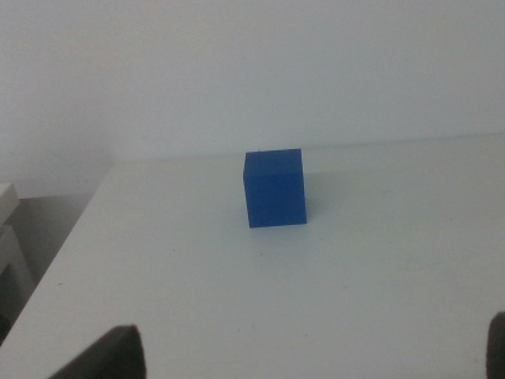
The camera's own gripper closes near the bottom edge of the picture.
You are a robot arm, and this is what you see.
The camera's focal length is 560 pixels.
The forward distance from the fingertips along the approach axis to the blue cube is 34.9 cm.
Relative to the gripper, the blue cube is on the left.
